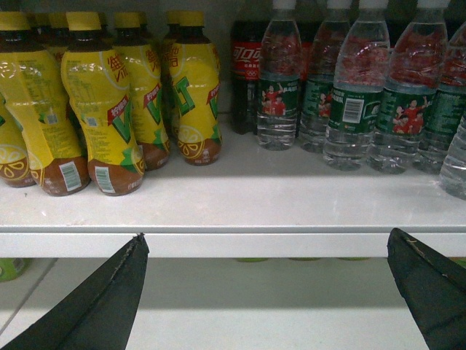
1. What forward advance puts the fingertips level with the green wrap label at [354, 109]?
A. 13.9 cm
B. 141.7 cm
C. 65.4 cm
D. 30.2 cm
D
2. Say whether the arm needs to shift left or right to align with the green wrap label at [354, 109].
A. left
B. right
B
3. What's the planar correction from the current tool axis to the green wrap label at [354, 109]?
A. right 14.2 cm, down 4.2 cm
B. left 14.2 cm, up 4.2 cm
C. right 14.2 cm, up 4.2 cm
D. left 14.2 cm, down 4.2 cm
A
